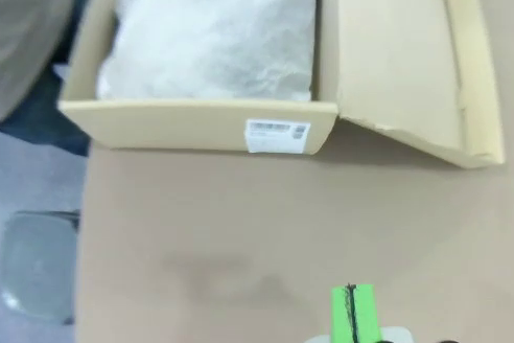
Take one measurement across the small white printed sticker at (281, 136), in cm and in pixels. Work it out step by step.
Real size ~ 5.2 cm
Edge pixels: (244, 136), (307, 136)
Apparent size = 307 - 244 = 63 px
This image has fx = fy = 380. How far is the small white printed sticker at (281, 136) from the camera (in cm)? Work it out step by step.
Distance = focal length * real size / apparent size = 380 * 5.2 / 63 = 31.4 cm
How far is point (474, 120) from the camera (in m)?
0.40
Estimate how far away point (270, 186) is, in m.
0.37
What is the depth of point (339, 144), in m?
0.39
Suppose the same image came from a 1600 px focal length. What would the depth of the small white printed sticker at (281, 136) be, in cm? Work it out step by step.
Distance = focal length * real size / apparent size = 1600 * 5.2 / 63 = 132.1 cm
